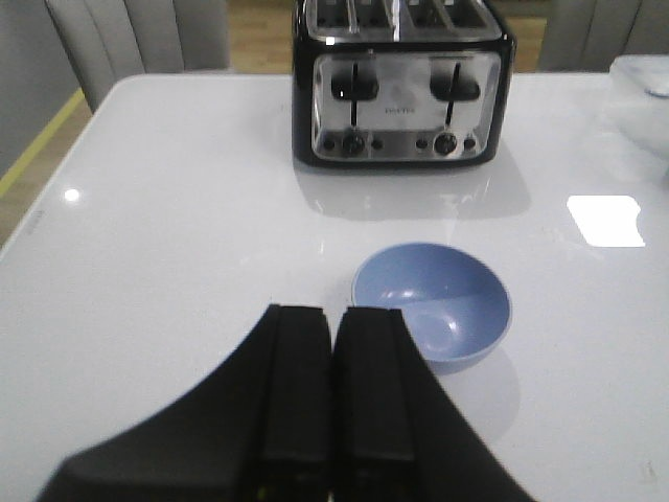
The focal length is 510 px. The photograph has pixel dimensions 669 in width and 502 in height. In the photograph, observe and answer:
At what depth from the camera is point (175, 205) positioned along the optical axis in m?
0.613

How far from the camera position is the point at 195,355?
45.4 cm

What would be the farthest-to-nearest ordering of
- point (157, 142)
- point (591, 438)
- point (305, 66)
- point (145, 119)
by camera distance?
1. point (145, 119)
2. point (157, 142)
3. point (305, 66)
4. point (591, 438)

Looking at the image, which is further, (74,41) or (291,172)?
(74,41)

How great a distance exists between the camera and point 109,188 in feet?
2.086

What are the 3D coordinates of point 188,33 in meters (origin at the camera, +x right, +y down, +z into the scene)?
(-0.429, -0.566, 1.510)

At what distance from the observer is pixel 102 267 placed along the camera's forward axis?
53.5 cm

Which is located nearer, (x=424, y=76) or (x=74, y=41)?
(x=424, y=76)

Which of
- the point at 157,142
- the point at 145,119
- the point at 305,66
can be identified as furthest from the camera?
the point at 145,119

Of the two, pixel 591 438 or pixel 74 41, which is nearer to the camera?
pixel 591 438

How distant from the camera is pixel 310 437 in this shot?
0.245ft

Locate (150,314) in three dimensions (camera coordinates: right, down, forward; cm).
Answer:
(-17.6, 8.2, 48.9)

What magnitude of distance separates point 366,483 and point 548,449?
15.01 inches

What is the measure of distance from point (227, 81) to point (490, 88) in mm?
461

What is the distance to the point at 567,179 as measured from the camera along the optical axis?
2.155ft

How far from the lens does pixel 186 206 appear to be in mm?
611

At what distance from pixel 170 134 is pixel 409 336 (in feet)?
2.291

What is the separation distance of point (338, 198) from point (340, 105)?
0.362ft

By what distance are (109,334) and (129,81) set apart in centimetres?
53.9

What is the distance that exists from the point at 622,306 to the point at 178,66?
1.407 meters

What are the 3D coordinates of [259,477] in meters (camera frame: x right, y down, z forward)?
(-0.010, 0.034, 0.070)

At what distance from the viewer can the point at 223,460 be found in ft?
0.209

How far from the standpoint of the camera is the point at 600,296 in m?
0.508
